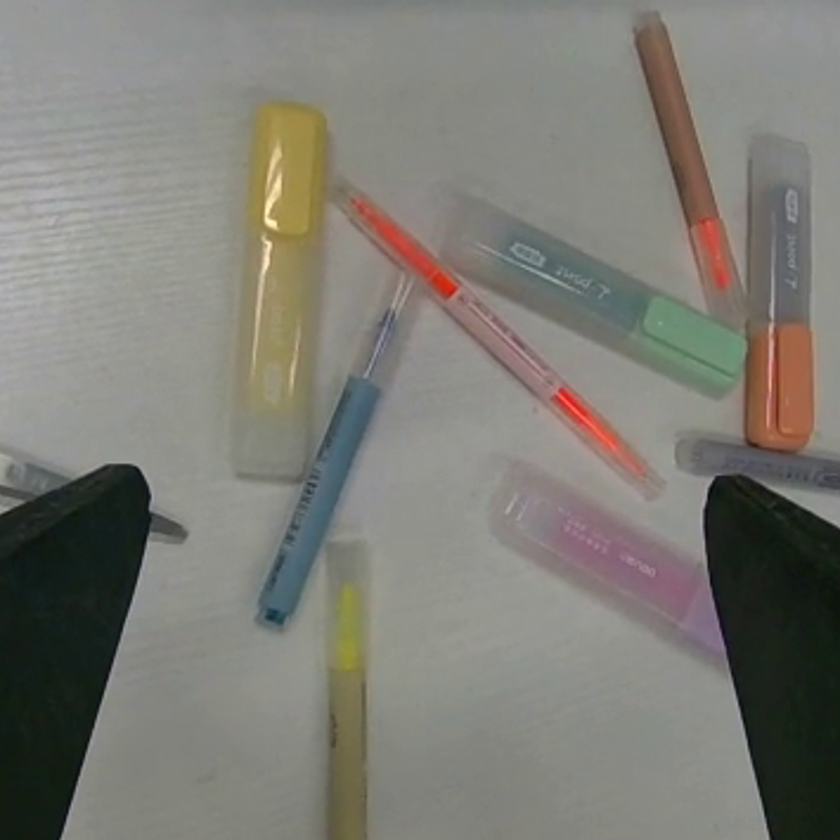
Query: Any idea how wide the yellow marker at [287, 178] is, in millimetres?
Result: Maybe 22 mm.
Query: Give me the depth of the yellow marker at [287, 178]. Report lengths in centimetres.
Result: The depth is 28.3 cm.
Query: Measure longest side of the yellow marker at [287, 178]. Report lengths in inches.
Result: Best guess, 4.5 in.
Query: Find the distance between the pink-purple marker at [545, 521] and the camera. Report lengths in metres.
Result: Its depth is about 0.303 m.
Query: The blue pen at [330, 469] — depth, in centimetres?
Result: Depth: 28.6 cm.
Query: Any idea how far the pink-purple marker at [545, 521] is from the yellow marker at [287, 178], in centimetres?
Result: Best guess: 13.6 cm.
